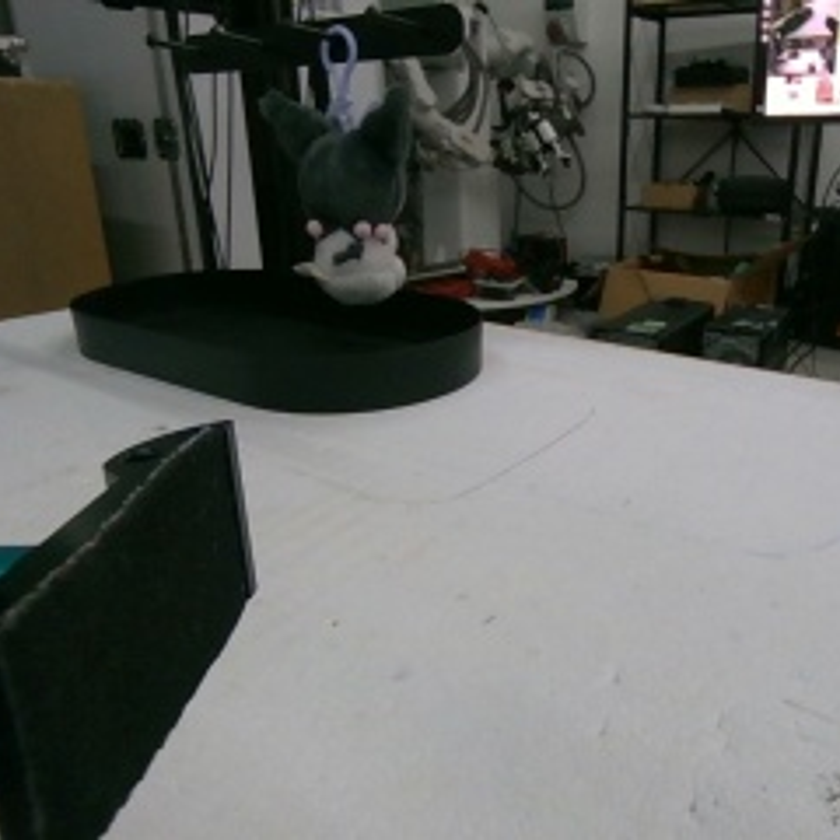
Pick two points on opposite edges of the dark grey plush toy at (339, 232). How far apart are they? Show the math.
Actual size: about 10.7 cm
Edge pixels: (336, 125), (341, 300)
Size in the image = sqrt((341 - 336)^2 + (300 - 125)^2) = 175 px
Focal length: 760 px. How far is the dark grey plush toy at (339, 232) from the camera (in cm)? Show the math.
Depth = focal length * actual size / size in the image = 760 * 10.7 / 175 = 46.5 cm
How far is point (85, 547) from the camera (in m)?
0.064
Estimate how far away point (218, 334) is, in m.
0.533
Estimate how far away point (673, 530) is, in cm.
27.6
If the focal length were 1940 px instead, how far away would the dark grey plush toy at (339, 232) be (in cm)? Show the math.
Depth = focal length * actual size / size in the image = 1940 * 10.7 / 175 = 118.6 cm
